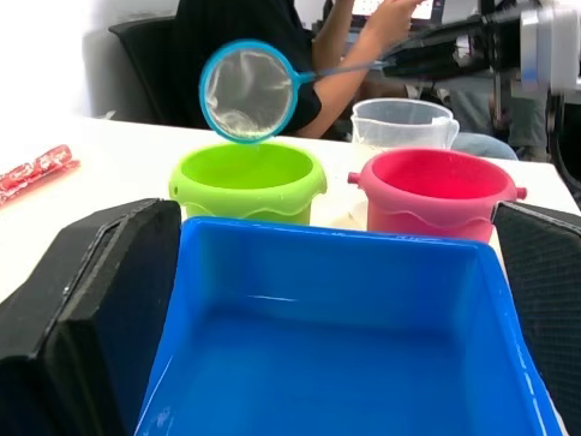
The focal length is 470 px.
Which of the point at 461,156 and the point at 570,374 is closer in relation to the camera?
the point at 570,374

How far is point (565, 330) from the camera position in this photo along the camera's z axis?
0.230ft

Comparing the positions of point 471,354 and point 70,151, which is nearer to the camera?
point 471,354

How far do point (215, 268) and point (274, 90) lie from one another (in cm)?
14.8

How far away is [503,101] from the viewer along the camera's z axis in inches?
13.84

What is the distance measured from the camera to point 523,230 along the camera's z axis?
0.09m

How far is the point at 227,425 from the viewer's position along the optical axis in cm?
24.8

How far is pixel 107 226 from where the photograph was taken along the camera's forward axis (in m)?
0.07

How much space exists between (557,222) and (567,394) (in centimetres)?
2.8

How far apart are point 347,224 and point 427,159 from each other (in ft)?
0.37

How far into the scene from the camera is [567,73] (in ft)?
1.00

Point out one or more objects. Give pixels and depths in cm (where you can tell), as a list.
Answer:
- person (252, 24): 88.2 cm
- clear cup (402, 121)

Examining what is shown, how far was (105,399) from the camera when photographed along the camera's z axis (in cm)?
6.3

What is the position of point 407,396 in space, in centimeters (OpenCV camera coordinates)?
(6.7, 10.3, 26.4)

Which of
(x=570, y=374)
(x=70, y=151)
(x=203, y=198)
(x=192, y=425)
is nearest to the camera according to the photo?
(x=570, y=374)

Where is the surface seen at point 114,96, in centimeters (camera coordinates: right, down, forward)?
(-33.9, -23.3, 92.9)

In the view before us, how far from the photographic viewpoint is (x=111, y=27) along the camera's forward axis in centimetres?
86.1

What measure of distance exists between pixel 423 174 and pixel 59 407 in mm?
356
